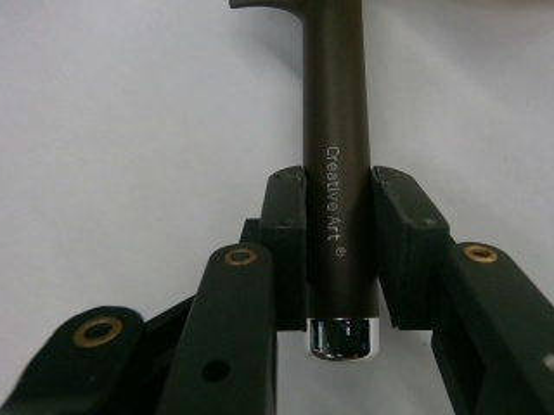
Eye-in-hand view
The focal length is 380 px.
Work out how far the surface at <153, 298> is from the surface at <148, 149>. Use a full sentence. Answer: In the real scene, the surface at <153, 298> and the surface at <148, 149> are separated by 5.4 cm, point to point.
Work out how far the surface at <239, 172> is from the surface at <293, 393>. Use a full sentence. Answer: In the real scene, the surface at <239, 172> and the surface at <293, 393> are separated by 7.3 cm, point to point.
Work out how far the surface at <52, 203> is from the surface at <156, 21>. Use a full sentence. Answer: In the real scene, the surface at <52, 203> and the surface at <156, 21> are separated by 8.3 cm, point to point.
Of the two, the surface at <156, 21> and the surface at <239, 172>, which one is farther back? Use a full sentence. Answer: Checking the surface at <156, 21> against the surface at <239, 172>, the farther from the camera turns out to be the surface at <156, 21>.
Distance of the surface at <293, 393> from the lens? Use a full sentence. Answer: Along the camera's viewing axis, the surface at <293, 393> is 11.1 cm out.
